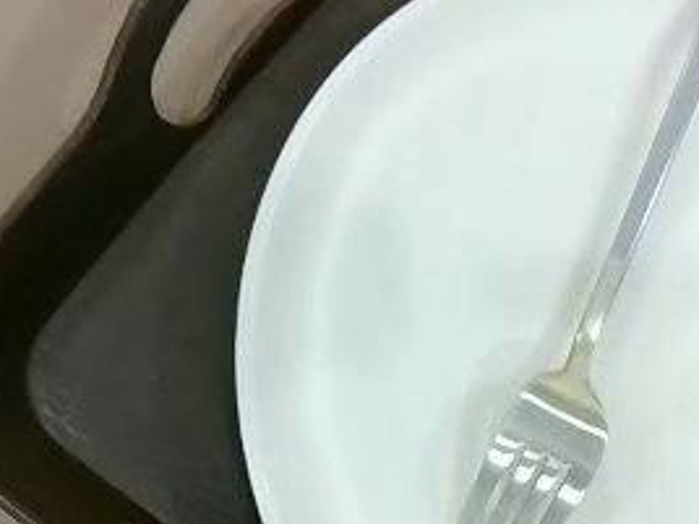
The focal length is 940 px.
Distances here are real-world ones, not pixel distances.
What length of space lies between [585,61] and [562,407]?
9.9cm

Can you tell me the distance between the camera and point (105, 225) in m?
0.243

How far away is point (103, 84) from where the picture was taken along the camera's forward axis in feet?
0.747

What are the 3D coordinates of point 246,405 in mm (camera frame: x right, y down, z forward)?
(-25, 34, 222)

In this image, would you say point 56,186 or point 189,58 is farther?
point 189,58

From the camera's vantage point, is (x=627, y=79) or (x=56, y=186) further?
(x=627, y=79)

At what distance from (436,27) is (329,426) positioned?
11.2 cm

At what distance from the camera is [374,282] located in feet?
0.779

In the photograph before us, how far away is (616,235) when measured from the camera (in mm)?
252

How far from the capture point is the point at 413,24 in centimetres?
25.2

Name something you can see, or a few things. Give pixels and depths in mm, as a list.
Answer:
- metal forks [588, 329]: 245 mm

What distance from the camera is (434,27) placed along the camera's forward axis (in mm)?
254

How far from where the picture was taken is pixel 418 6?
0.253 m

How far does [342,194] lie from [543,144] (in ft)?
0.193

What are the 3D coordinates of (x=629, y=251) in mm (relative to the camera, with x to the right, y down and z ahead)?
(76, -4, 250)

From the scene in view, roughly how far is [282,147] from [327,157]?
0.92 inches

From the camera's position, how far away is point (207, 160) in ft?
0.841
